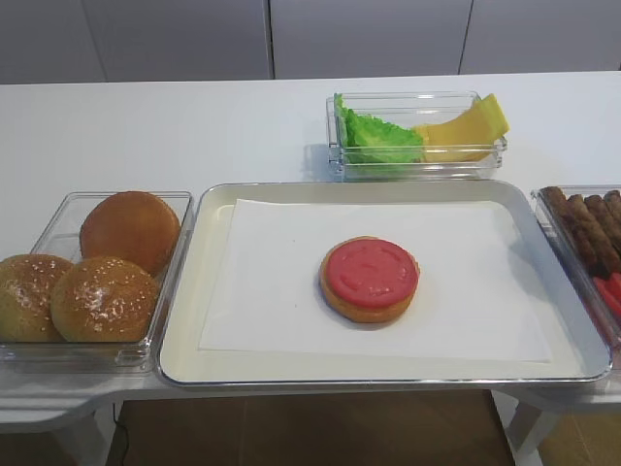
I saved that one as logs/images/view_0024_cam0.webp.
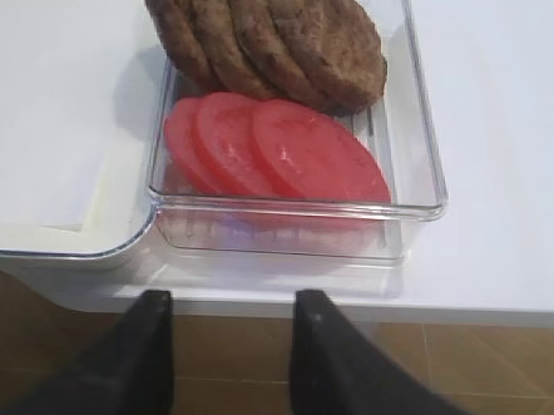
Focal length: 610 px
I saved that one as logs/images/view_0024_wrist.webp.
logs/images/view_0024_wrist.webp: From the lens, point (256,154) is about eleven inches away.
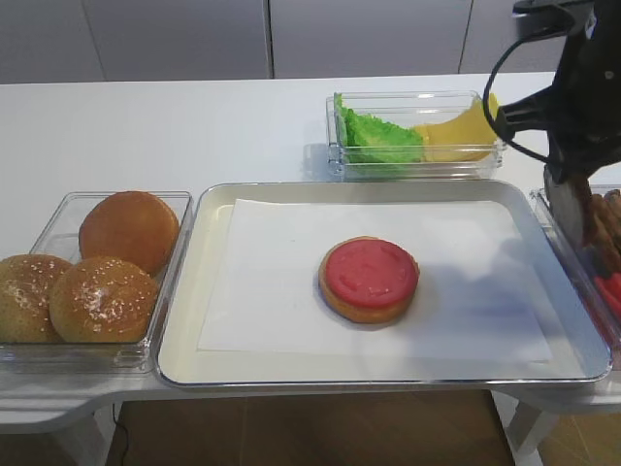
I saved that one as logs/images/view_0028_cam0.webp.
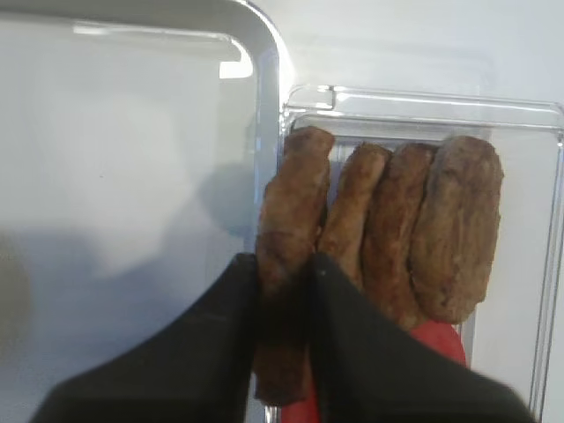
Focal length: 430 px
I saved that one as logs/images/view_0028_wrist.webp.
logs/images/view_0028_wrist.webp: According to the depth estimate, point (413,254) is seven inches from the camera.
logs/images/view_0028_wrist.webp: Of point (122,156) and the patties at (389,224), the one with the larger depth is point (122,156).
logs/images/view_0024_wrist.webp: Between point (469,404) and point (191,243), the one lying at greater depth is point (469,404).
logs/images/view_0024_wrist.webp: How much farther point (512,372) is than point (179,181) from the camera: thirty-three inches.
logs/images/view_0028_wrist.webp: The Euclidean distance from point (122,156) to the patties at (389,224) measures five inches.
